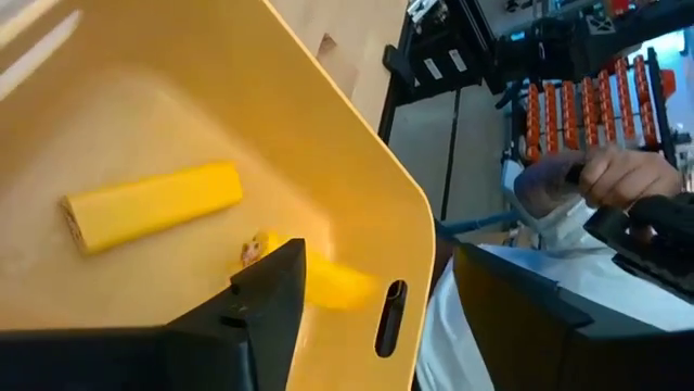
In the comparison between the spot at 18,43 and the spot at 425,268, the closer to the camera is the spot at 18,43.
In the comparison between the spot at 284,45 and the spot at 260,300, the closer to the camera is the spot at 260,300.
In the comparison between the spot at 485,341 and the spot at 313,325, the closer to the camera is the spot at 485,341.
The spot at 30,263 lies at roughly 13.3 centimetres from the camera.
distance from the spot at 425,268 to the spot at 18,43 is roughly 19.9 centimetres
